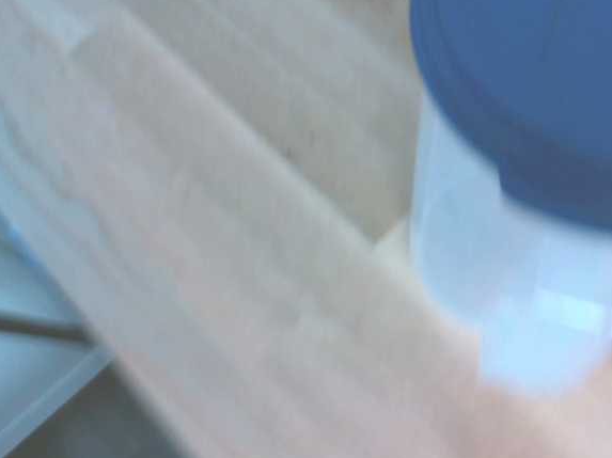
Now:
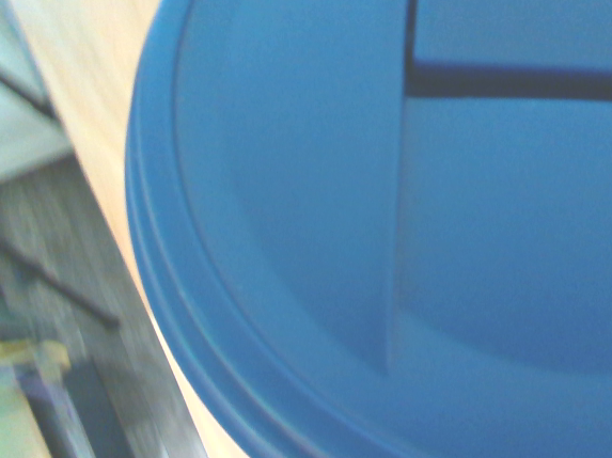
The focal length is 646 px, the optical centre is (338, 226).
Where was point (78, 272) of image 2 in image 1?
out of view
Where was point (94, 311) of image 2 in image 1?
out of view
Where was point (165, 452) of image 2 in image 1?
out of view
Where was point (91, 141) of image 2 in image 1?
out of view
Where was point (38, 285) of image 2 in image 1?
out of view
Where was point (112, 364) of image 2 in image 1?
out of view
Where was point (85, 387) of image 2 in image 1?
out of view
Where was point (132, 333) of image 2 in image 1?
out of view
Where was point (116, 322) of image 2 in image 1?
out of view
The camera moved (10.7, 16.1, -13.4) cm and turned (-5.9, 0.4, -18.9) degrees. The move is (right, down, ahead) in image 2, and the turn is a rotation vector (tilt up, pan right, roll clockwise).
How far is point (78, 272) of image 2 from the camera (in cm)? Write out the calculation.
Same point in image 1: out of view, so can't triangulate
Depth: about 142.6 cm
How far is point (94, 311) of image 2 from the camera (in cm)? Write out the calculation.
Same point in image 1: out of view, so can't triangulate
Depth: about 139.8 cm
